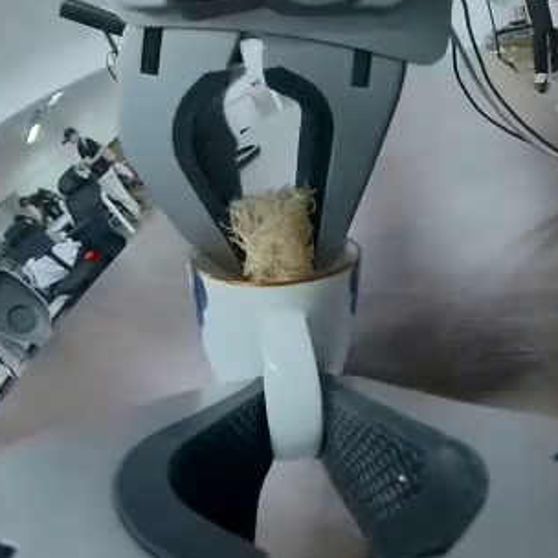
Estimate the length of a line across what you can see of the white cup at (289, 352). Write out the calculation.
Actual size ~ 6.7 cm
Edges: (208, 358), (347, 348)
Size in pixels = sqrt((347 - 208)**2 + (358 - 348)**2) = 139 px
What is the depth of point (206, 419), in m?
0.074
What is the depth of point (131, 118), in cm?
8.7
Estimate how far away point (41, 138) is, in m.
3.356
